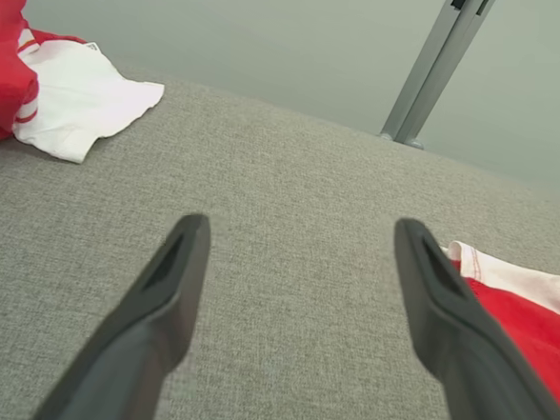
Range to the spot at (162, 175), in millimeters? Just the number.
287

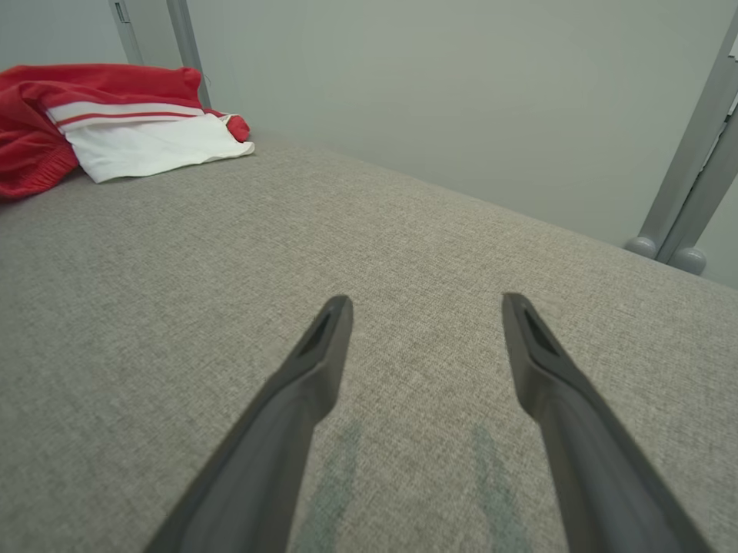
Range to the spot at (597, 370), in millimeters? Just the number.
149

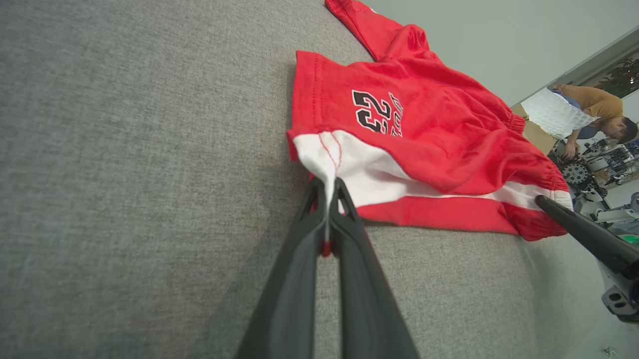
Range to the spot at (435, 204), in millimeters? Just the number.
173

